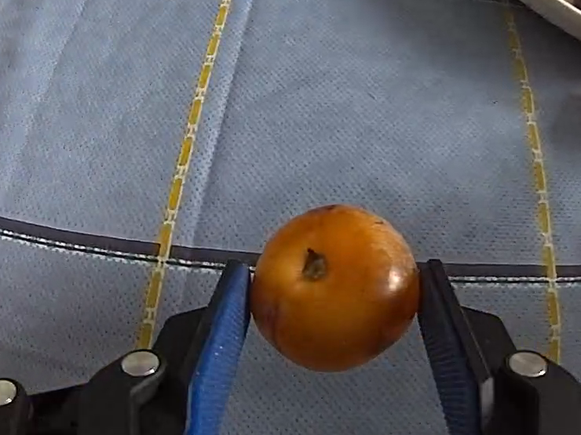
- how wide the orange-brown fruit near <337, 276> is? Roughly is fine.
- around 4 centimetres
